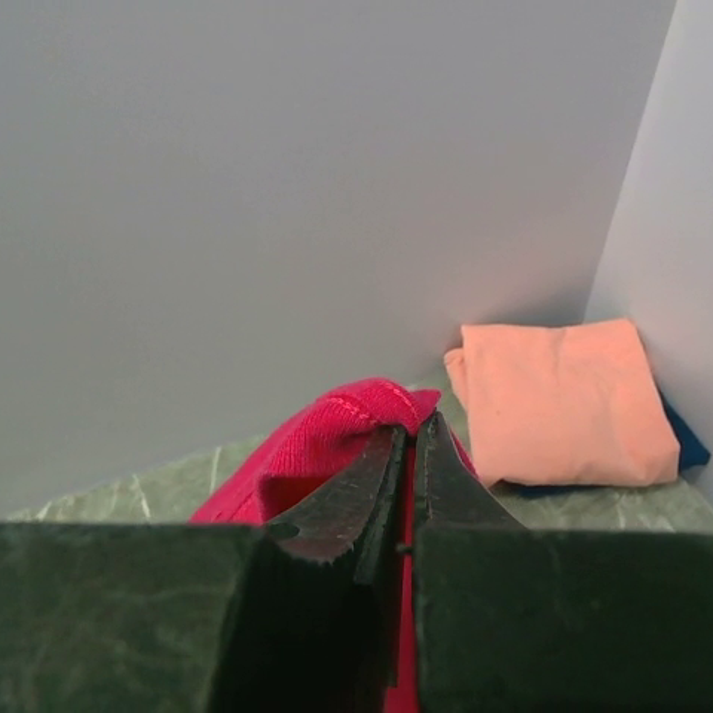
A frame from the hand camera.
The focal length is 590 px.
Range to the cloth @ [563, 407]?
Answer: 66.5 cm
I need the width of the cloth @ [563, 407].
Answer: 22.1 cm
